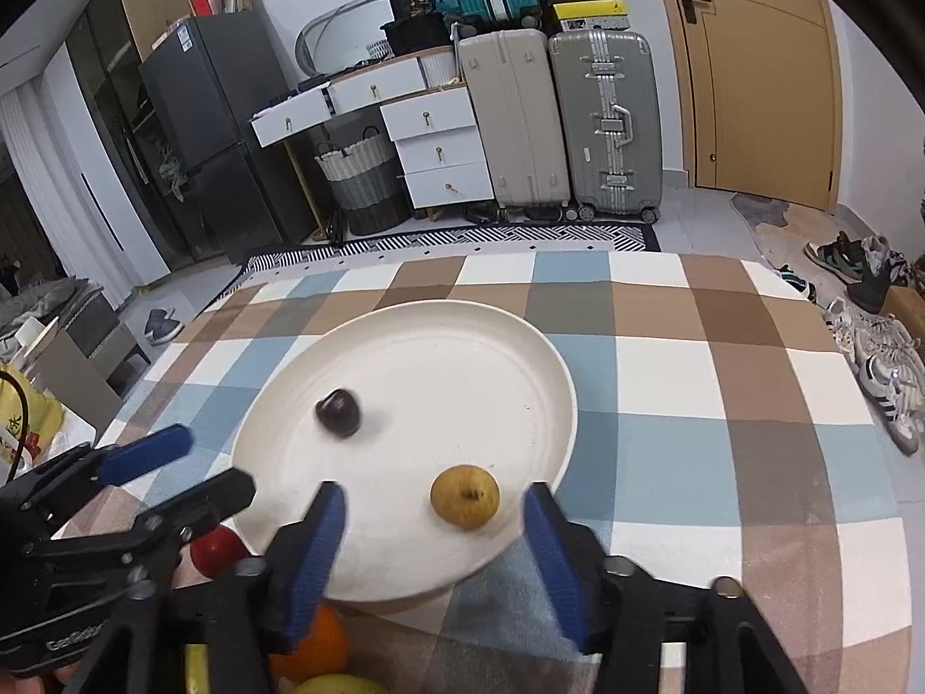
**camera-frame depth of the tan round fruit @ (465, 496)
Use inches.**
6.4 in

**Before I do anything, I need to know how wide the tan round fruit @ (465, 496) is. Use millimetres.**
30 mm

